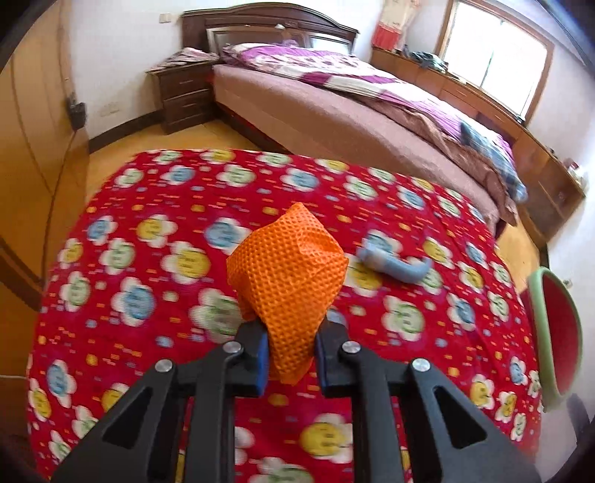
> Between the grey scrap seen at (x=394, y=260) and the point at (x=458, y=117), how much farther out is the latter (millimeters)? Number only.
941
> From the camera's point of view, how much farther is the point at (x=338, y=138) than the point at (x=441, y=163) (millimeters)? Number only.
186
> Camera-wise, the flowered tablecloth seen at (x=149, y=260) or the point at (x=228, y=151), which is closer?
flowered tablecloth seen at (x=149, y=260)
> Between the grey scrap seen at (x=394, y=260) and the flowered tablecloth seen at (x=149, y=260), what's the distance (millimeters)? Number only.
212
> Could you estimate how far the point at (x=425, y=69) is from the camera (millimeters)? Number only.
1915
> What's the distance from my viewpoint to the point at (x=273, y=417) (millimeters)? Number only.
114
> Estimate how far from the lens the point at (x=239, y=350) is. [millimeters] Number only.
76
